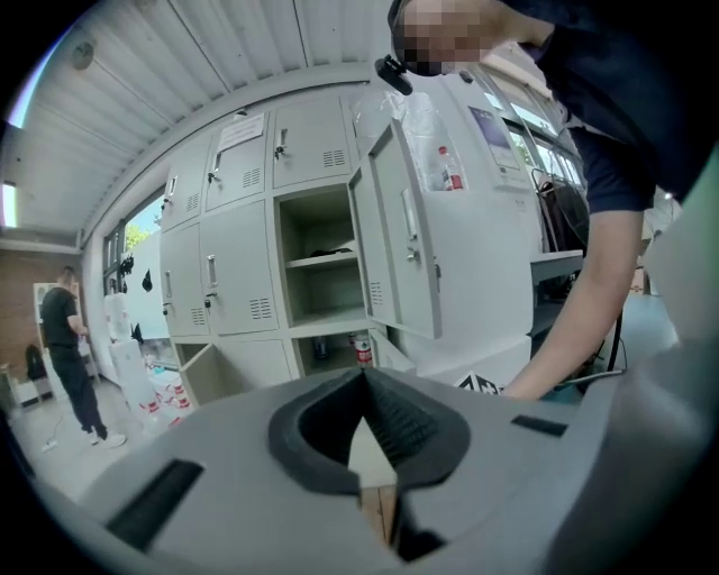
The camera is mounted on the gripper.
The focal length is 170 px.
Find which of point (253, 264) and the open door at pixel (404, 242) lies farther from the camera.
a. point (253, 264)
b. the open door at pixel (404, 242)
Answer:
a. point (253, 264)
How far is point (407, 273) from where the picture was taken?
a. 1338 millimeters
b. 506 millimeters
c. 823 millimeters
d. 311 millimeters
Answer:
d. 311 millimeters
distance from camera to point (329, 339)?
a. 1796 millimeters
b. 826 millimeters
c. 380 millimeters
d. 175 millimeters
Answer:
b. 826 millimeters
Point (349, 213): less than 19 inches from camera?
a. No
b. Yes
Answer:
a. No
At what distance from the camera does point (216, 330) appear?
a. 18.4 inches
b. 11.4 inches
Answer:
a. 18.4 inches
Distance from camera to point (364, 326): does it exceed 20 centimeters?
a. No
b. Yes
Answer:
b. Yes
